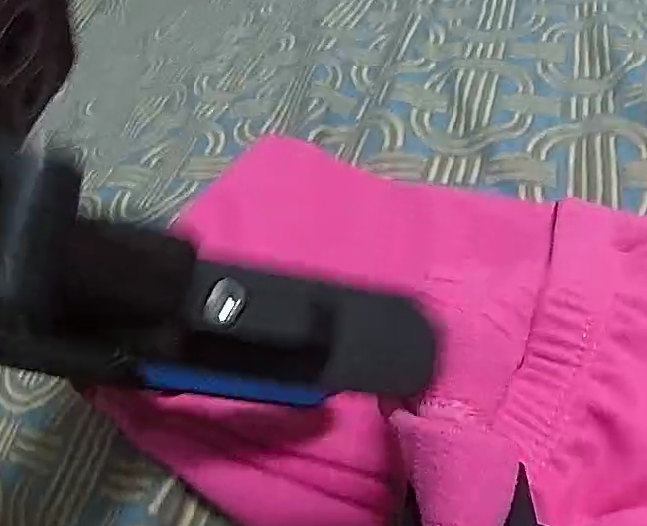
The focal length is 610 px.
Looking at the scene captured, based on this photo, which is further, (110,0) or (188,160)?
(110,0)

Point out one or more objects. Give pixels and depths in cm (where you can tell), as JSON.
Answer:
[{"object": "patterned bedspread", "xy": [563, 76], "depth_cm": 32.3}, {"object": "ribbed waistband", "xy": [554, 363]}]

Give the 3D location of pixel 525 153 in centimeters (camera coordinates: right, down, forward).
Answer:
(9.9, -5.6, 29.2)

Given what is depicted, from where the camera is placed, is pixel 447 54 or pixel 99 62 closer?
pixel 447 54

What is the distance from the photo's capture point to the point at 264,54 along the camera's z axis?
0.460 metres

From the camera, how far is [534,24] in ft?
1.219

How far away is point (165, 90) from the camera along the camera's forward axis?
481 millimetres

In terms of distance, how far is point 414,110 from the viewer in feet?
1.132

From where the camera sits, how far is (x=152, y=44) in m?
0.563

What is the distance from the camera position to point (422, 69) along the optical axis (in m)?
0.371

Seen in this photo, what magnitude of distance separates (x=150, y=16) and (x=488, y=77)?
435mm

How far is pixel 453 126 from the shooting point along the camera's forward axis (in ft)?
1.064

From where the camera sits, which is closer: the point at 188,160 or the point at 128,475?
the point at 128,475

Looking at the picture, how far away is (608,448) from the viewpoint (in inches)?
4.98

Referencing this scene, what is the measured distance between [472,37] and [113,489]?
336 mm

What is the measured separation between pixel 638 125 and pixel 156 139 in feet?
1.044

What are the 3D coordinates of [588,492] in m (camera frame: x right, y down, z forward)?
(0.060, 0.053, 0.125)

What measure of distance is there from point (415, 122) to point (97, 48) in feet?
1.451
